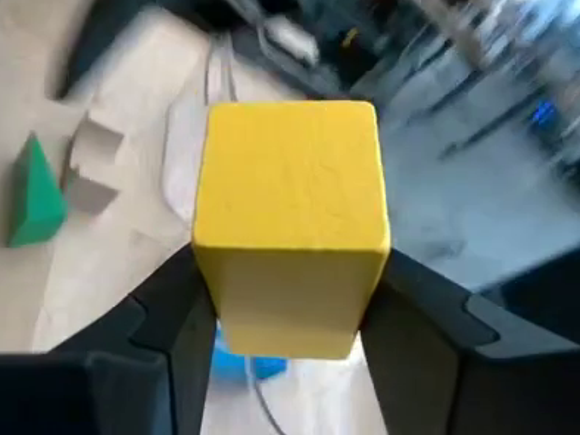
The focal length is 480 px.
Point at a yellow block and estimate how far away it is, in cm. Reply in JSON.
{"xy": [292, 223], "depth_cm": 7.8}
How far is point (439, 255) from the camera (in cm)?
263.4
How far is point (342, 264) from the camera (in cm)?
7.8
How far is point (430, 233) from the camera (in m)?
2.723
